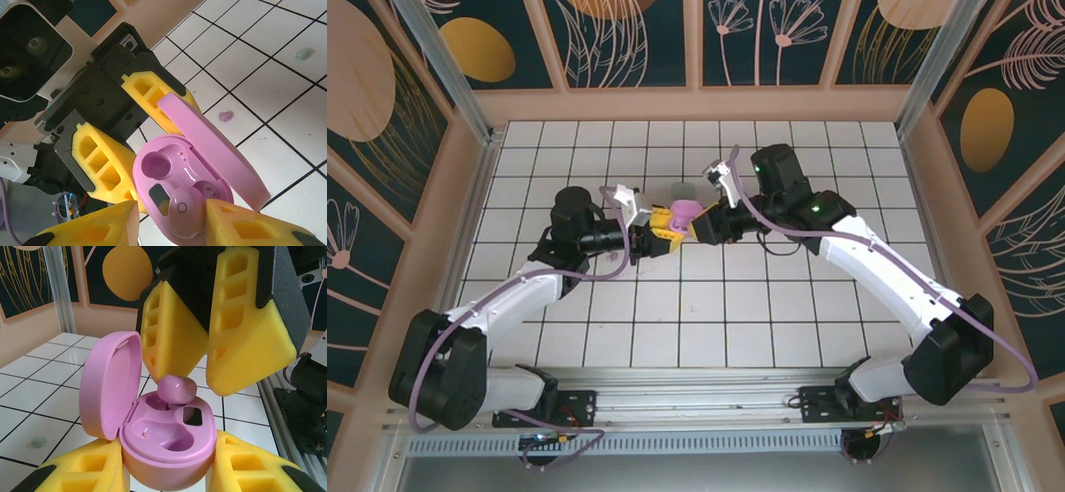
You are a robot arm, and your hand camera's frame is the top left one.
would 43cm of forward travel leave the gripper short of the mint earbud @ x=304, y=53 no
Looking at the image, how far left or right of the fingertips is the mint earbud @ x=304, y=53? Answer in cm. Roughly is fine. right: 24cm
